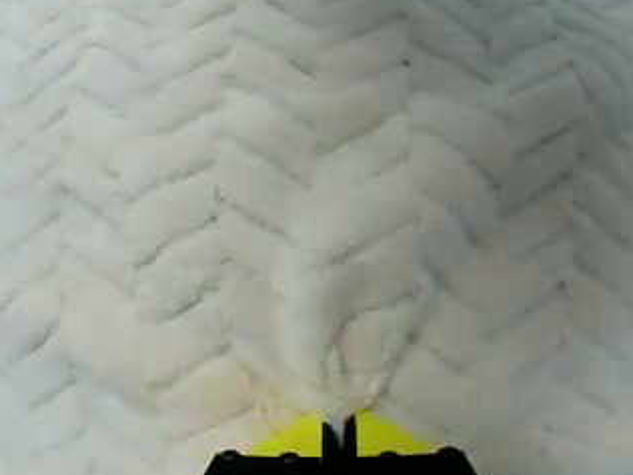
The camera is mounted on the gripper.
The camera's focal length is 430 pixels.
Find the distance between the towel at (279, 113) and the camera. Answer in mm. 112 mm
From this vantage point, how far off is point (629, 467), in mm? 100 mm
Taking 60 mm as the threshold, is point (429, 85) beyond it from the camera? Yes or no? yes
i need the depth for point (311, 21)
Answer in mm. 114 mm
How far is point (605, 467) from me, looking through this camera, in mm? 100 mm
